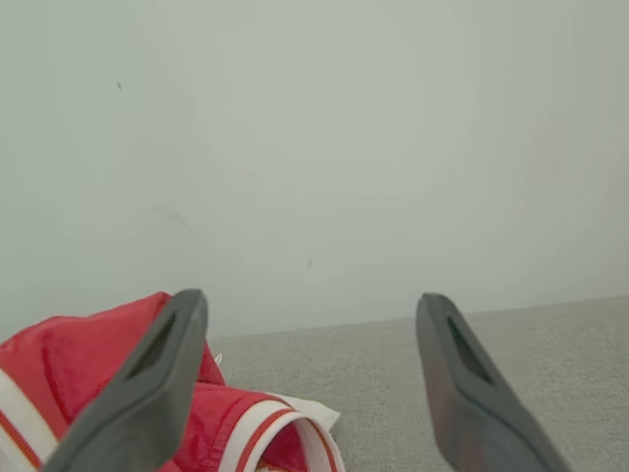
Query: What's the depth of the spot at pixel column 89, row 205 in this frame?
Result: 68 centimetres
Query: Tell me the distance from the viewpoint to the spot at pixel column 409, row 279.
Result: 65 centimetres
Query: distance camera the spot at pixel column 209, row 78
Result: 62 centimetres
